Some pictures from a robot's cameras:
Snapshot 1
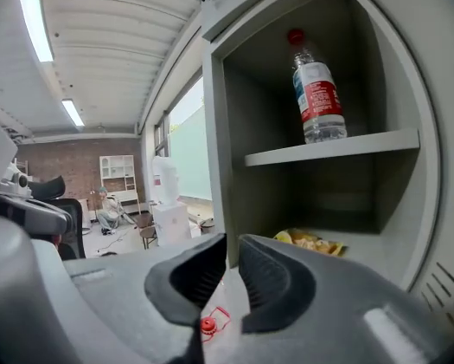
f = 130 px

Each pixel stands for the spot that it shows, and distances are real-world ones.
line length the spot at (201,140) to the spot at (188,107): 0.80 m
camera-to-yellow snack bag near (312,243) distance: 0.22 m
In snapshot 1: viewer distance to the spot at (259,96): 0.33 m
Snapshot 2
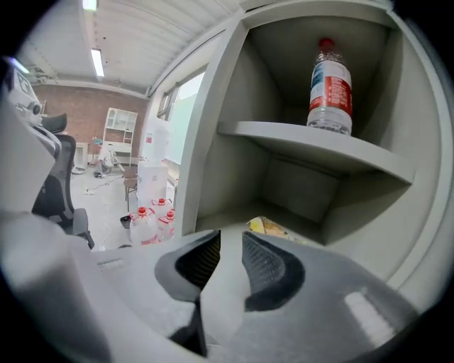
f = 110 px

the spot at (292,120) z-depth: 0.38 m
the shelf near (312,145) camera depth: 0.10 m
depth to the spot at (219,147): 0.20 m
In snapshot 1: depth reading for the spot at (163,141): 2.89 m
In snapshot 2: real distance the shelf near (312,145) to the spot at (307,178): 0.36 m
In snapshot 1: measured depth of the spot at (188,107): 1.97 m
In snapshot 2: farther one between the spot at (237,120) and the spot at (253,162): the spot at (253,162)
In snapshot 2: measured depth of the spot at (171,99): 2.24 m
